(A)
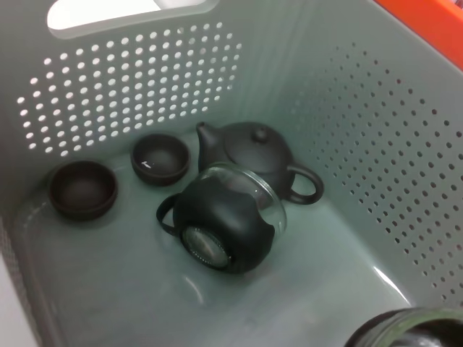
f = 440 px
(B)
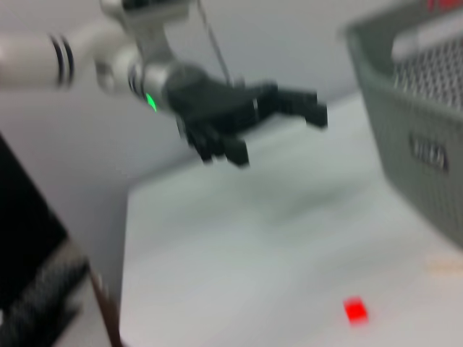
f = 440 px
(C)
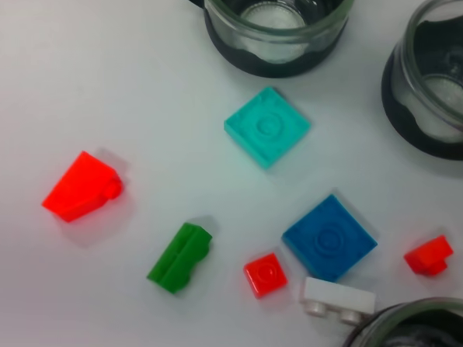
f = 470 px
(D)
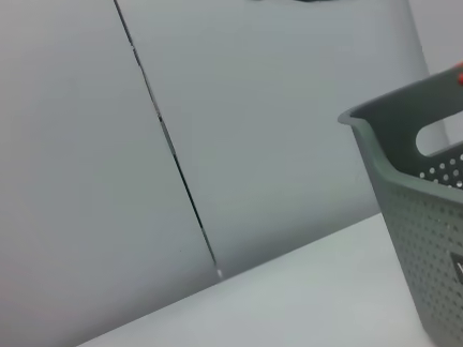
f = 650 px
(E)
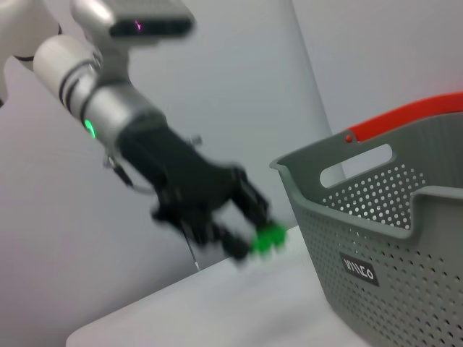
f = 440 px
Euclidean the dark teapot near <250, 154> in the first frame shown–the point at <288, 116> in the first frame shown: 70 mm
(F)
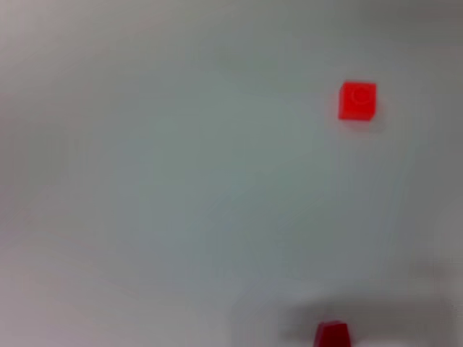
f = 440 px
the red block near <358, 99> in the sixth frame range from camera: 216 mm
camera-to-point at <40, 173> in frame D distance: 786 mm
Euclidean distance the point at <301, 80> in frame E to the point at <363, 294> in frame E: 541 mm
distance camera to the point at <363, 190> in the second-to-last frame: 579 mm
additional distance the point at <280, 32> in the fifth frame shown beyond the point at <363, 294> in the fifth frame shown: 429 mm
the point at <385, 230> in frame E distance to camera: 318 mm
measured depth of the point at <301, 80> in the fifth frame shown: 859 mm
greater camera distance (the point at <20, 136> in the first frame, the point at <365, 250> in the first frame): The point at <365, 250> in the first frame
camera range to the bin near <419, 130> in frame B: 357 mm
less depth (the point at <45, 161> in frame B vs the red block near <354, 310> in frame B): The red block near <354, 310> in frame B
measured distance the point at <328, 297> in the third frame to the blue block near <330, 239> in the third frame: 28 mm
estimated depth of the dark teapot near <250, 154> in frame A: 333 mm
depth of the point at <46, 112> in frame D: 784 mm
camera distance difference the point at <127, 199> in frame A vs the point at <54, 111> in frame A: 59 mm
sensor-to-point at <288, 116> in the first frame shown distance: 383 mm
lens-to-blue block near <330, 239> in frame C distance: 219 mm
